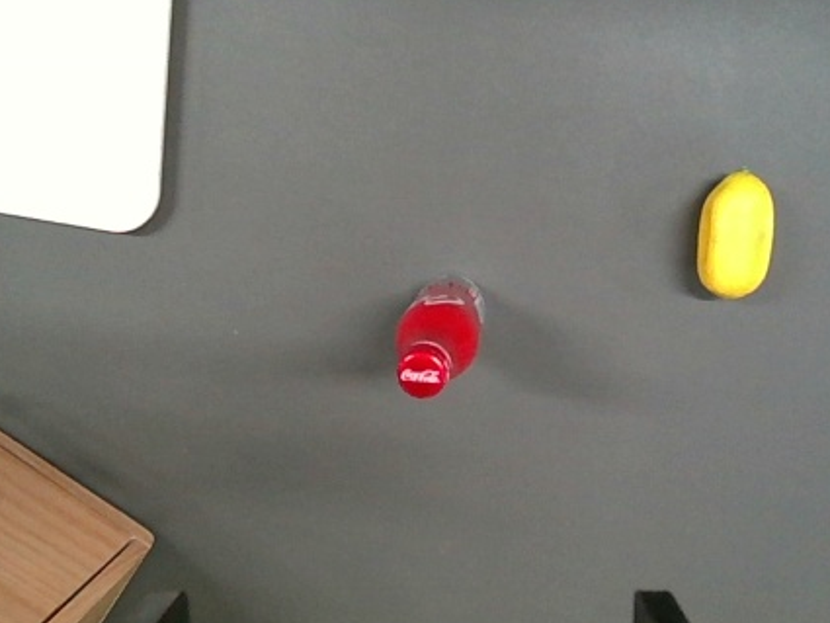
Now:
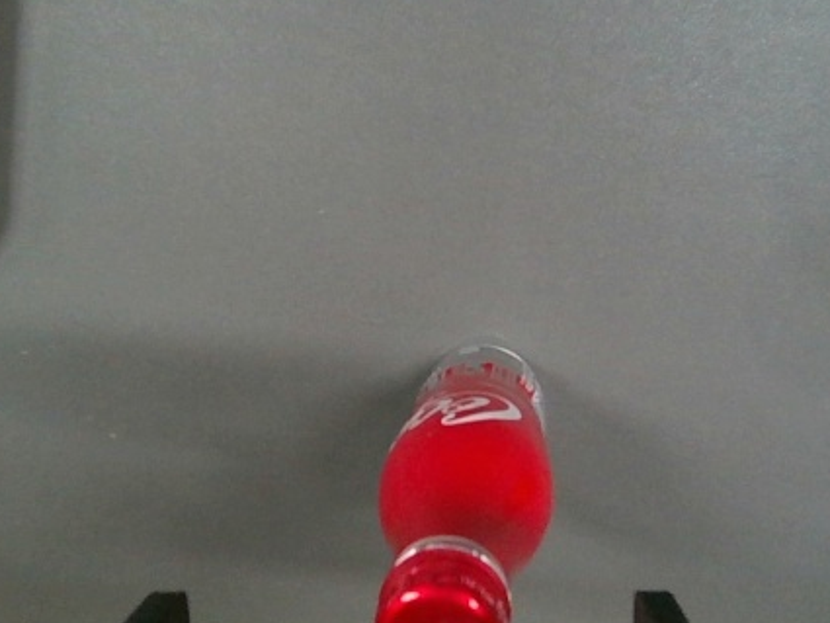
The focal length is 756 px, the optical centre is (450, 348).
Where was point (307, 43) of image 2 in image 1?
[348, 106]
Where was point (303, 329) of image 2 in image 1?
[347, 267]
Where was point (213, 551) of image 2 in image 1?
[295, 399]
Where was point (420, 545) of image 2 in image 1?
[413, 343]
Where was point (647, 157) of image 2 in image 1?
[538, 167]
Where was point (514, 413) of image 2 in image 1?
[460, 302]
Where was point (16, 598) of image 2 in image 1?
[177, 431]
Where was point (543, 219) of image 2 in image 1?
[482, 203]
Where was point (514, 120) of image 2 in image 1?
[464, 147]
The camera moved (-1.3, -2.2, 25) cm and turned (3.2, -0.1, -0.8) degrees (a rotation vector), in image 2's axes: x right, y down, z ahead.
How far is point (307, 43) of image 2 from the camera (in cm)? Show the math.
In image 1: (348, 106)
Lens distortion: small
With the camera's turn undone = (348, 106) rotated by (-3.2, 0.1, 0.8) degrees = (354, 150)
Parallax in y = 150 − 43 = 107 px
Pixels from centre = 150 − 348 = -198 px
Depth = (focal length × move down − pixels from centre × move ahead) / parallax = (756 × (-2.2) − (-198) × 25) / 107 = (-1663.2 − (-4950)) / 107 = 3286.8 / 107 = 30.7 cm
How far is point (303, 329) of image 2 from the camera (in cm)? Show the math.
In image 1: (347, 267)
Lens distortion: small
With the camera's turn undone = (347, 267) rotated by (-3.2, 0.1, 0.8) degrees = (350, 308)
Parallax in x = 350 − 303 = 47 px
Pixels from centre = 350 − 450 = -100 px
Depth = (focal length × move right − pixels from centre × move ahead) / parallax = (756 × (-1.3) − (-100) × 25) / 47 = (-982.8 − (-2500)) / 47 = 1517.2 / 47 = 32.3 cm
